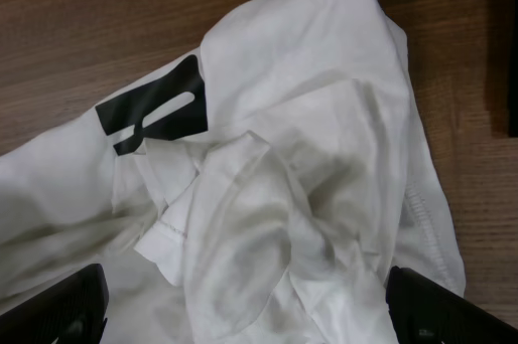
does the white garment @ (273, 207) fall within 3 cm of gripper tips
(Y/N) N
